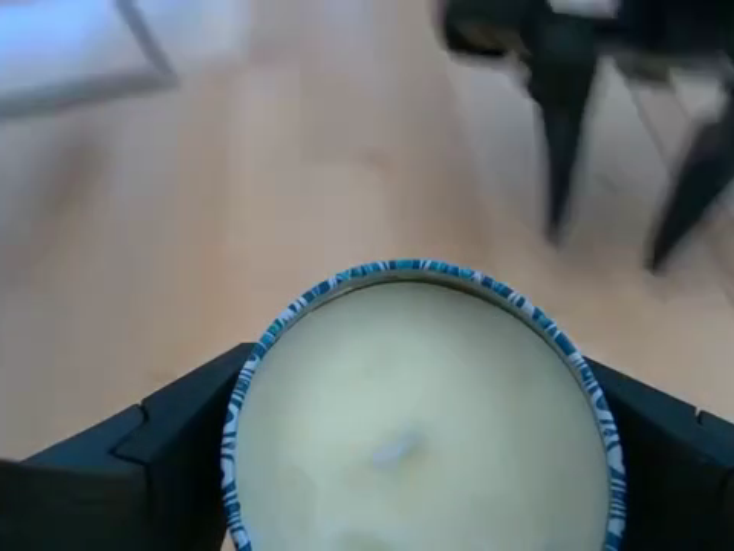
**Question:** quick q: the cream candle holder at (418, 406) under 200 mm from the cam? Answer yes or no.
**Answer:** Yes.

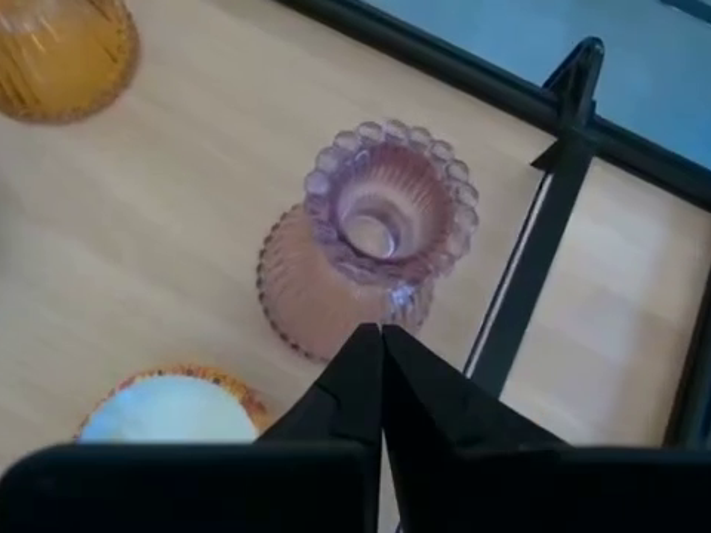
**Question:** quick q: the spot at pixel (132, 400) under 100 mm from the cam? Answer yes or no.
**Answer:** No.

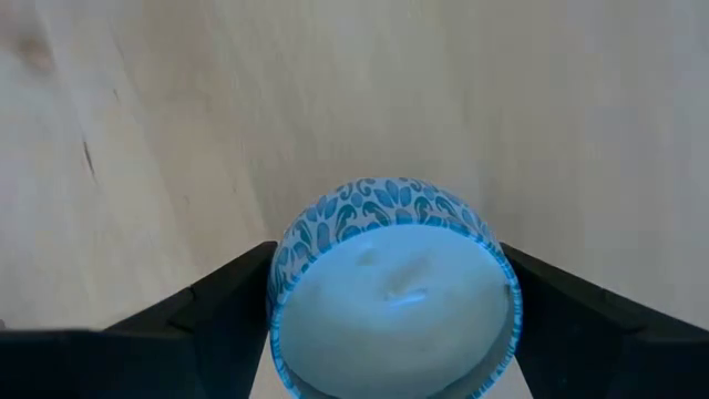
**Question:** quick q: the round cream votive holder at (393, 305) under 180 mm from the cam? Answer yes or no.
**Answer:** Yes.

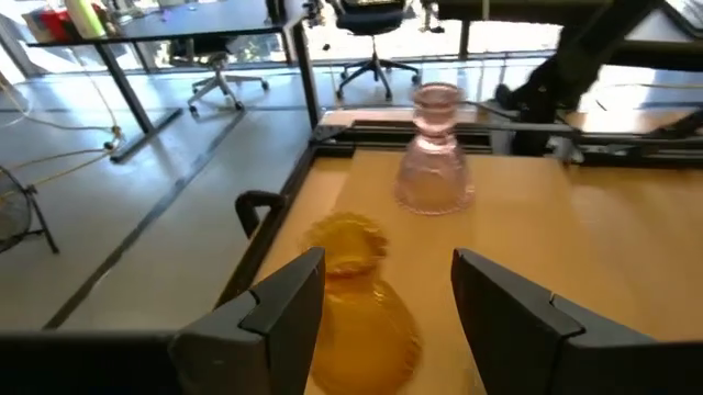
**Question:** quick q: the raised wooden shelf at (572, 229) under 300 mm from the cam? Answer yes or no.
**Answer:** No.

